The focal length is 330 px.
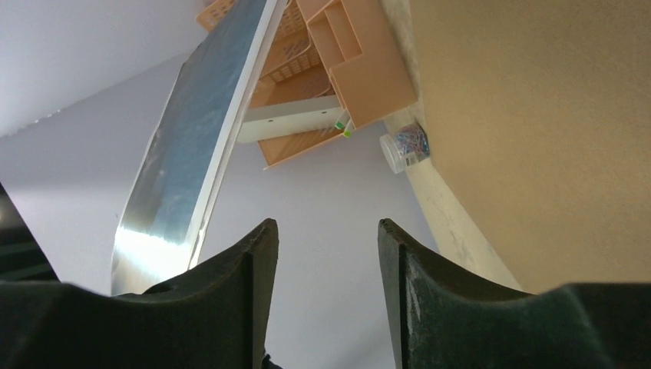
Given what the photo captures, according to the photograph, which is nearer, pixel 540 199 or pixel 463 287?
pixel 463 287

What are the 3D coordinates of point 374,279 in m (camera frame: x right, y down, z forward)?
(0.102, 0.213, 0.798)

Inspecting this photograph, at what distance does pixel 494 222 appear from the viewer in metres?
0.338

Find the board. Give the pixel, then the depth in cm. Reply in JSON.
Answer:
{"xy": [553, 138], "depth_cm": 19.2}

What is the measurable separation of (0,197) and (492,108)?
2660mm

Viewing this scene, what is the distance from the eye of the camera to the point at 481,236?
1.326ft

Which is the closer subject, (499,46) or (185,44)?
(499,46)

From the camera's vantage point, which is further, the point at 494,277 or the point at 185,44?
the point at 185,44

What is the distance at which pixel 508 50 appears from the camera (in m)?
0.197

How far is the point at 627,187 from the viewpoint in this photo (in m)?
0.154

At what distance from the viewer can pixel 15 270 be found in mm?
1802

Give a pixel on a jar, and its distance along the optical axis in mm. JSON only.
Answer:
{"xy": [407, 146], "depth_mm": 462}

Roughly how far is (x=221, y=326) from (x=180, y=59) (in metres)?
0.847

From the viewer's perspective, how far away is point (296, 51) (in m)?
0.716

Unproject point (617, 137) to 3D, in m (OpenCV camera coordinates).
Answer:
(0.129, -0.023, 0.148)

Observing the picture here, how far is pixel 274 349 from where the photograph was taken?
32.57 inches

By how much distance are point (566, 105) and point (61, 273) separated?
108.9 centimetres

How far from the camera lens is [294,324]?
0.819 m
